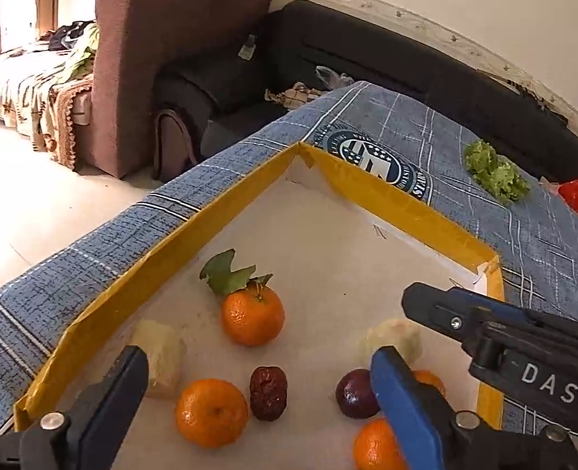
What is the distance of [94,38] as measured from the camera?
4.403 feet

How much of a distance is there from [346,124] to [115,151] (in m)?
1.13

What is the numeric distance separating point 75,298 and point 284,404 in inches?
5.34

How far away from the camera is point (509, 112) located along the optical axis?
123.0 centimetres

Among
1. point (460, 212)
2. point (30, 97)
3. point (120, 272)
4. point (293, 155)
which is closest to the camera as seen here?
point (120, 272)

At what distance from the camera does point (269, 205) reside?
0.938 feet

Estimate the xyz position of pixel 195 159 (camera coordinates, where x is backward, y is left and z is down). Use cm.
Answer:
(-129.5, 36.5, -30.4)

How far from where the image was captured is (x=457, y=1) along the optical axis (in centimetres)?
120.6

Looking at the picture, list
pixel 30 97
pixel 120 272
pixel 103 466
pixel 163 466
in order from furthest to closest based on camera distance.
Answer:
pixel 30 97
pixel 120 272
pixel 163 466
pixel 103 466

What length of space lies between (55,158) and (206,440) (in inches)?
68.20

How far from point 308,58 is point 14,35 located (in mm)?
2449

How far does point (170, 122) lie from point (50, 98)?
0.63 meters

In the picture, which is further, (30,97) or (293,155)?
(30,97)

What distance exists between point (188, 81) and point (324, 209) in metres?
1.06

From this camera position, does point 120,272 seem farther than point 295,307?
No

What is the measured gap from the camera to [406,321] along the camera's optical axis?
0.20m

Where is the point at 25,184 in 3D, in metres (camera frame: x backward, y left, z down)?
(-1.219, 1.204, -0.258)

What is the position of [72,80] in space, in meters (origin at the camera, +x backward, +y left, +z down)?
(-1.215, 0.966, -0.732)

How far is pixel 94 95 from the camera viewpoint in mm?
1109

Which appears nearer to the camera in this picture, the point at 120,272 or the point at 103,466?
the point at 103,466

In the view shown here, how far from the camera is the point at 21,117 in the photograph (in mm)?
1316

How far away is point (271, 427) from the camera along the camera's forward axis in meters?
0.16

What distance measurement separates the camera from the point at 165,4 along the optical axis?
95.2 centimetres
